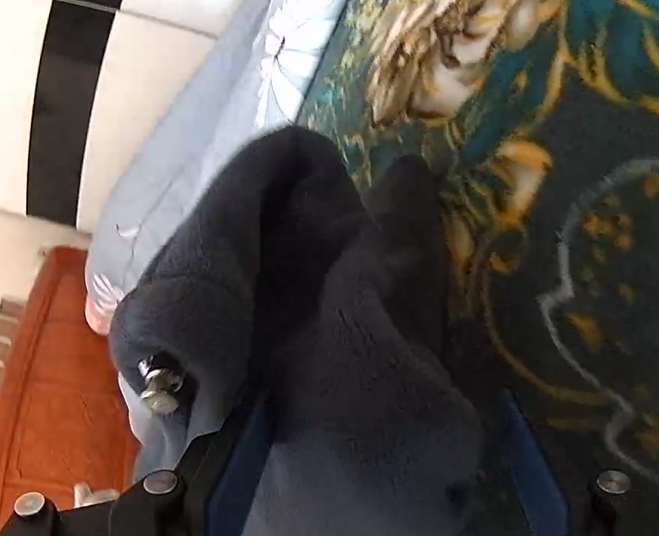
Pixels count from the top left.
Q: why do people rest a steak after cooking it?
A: so it keeps its juices
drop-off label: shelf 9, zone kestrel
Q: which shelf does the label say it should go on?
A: it should go on shelf 9.
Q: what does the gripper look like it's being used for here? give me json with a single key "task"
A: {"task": "handling a piece of dark grey fabric"}
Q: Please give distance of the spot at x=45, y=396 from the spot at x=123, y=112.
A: 111.7 centimeters
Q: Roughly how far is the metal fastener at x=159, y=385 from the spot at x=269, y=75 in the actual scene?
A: 49.0 centimeters
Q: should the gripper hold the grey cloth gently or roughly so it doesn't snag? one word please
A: gently
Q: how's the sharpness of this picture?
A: a bit soft and grainy
